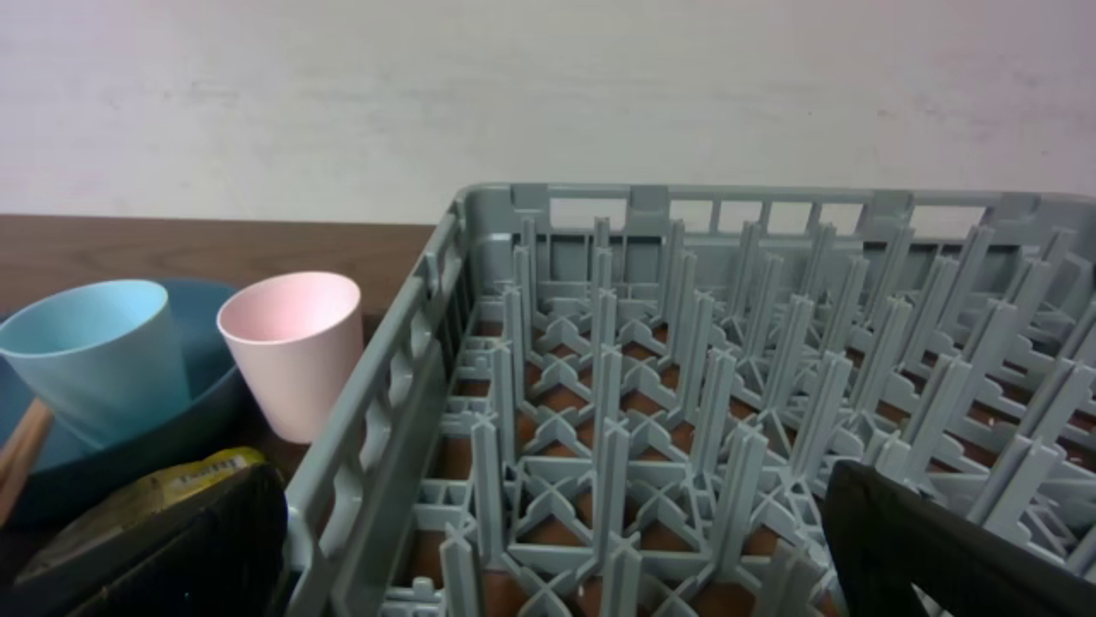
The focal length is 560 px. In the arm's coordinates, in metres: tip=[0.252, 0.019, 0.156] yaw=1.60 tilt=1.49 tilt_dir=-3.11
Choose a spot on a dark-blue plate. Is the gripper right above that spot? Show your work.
Dark-blue plate: at (74, 479)
Spot straight below the gripper: below the image
Offset right in the image ~ -0.228 m
Offset up in the image ~ 0.122 m
Image right, in the arm's axes = (cos(yaw), sin(yaw)) = (cos(1.60), sin(1.60)) = (-0.029, 1.000)
Image up, in the arm's axes = (-sin(yaw), cos(yaw)) = (-1.000, -0.029)
Move = offset right * image right + offset up * image up = -0.228 * (-0.029, 1.000) + 0.122 * (-1.000, -0.029) = (-0.115, -0.232) m
Target = tip + move = (0.252, 0.019) + (-0.115, -0.232) = (0.137, -0.213) m
Distance to move = sqrt((-0.115)**2 + (-0.232)**2) = 0.259 m
Lined up (within 0.02 m)? 0.259 >= 0.02, so no
